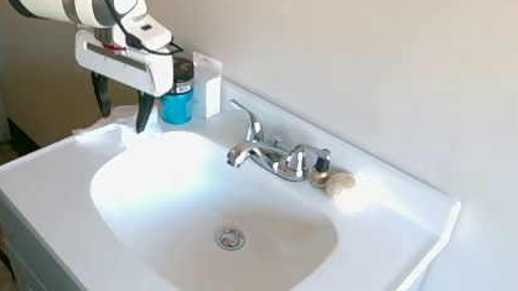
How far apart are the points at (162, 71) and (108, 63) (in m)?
0.114
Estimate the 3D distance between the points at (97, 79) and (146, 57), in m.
0.161
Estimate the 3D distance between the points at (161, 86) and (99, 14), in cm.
17.3
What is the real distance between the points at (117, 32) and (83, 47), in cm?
12.3
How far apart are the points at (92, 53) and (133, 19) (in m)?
0.128
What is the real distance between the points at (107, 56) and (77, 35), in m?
0.073
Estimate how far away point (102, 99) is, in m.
0.901
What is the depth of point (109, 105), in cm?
91.8
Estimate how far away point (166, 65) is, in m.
0.789
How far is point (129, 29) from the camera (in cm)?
76.1
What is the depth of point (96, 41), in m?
0.831
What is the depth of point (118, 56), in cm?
81.8
